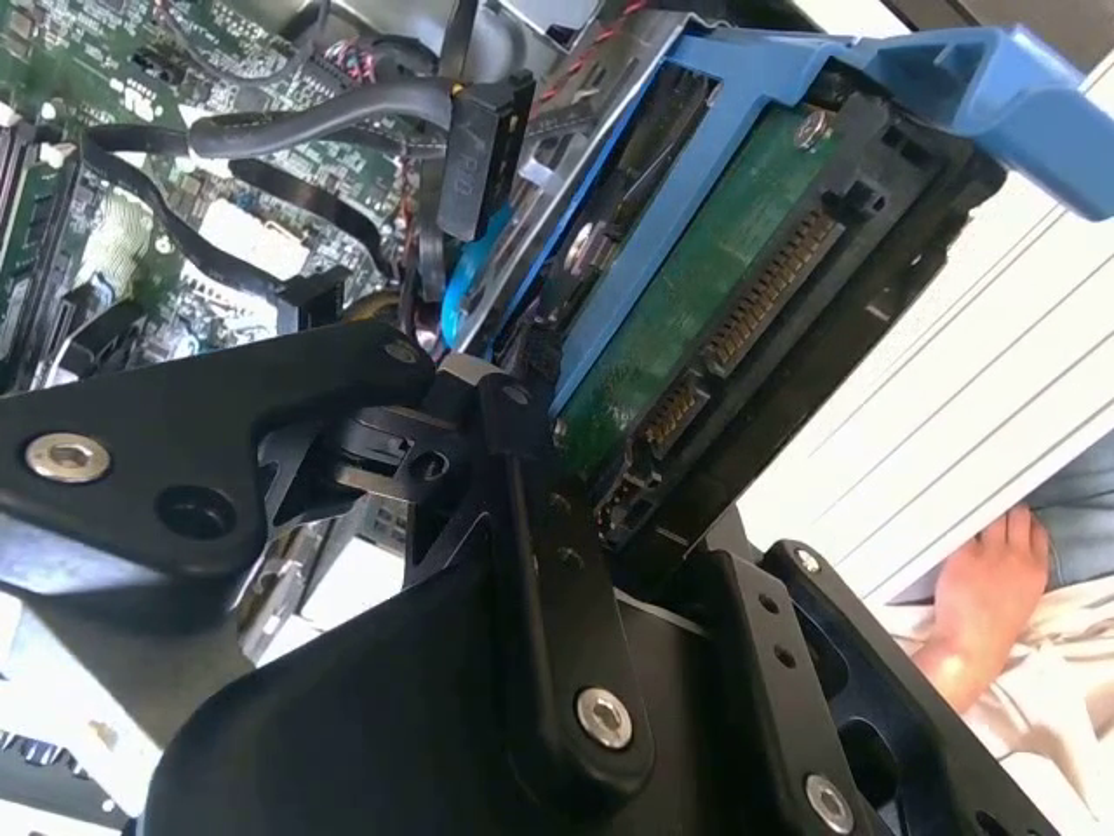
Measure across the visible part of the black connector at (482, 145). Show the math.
Actual span ~ 2.4 cm
Edge pixels: (462, 240), (497, 82)
Span in pixels = sqrt((497 - 462)**2 + (240 - 82)**2) = 162 px
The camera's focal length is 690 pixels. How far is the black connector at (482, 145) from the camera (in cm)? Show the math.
Distance from the camera = focal length * actual span / span in pixels = 690 * 2.4 / 162 = 10.2 cm
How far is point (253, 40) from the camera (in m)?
0.268
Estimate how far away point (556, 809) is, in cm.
6.1
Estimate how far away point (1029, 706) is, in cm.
59.1
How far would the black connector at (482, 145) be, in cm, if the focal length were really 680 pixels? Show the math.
Distance from the camera = focal length * actual span / span in pixels = 680 * 2.4 / 162 = 10.1 cm
